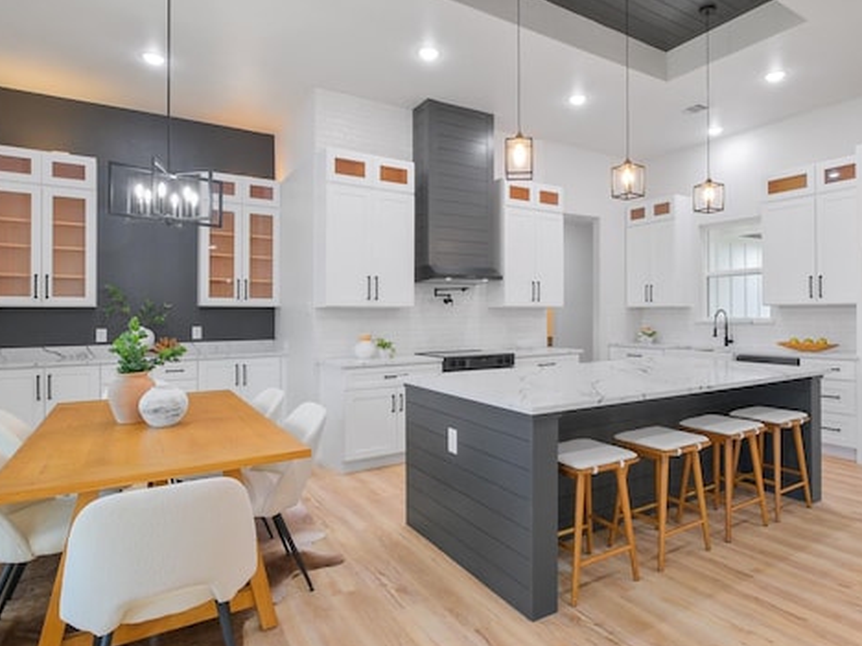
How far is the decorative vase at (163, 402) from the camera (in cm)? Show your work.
Edge pixels: (137, 405), (188, 405)
True size ≈ 24.0 cm
Apparent size = 188 − 137 = 51 px
Focal length ≈ 550 px
Depth = focal length × true size ÷ apparent size = 550 × 24.0 ÷ 51 = 258.8 cm
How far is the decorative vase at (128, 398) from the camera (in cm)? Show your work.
Edge pixels: (130, 373), (130, 424)
True size ≈ 25.5 cm
Apparent size = 424 − 373 = 51 px
Depth = focal length × true size ÷ apparent size = 550 × 25.5 ÷ 51 = 275.0 cm
